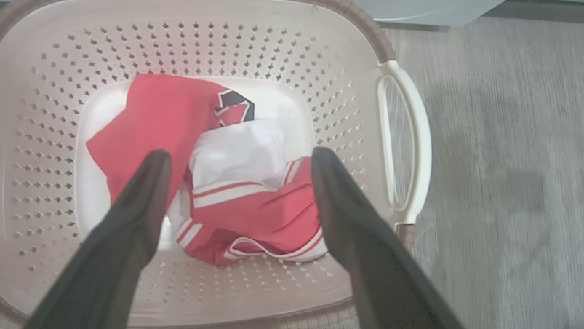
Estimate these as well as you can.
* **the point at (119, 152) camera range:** 35.0 centimetres
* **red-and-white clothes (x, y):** (172, 119)
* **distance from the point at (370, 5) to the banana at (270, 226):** No banana in view
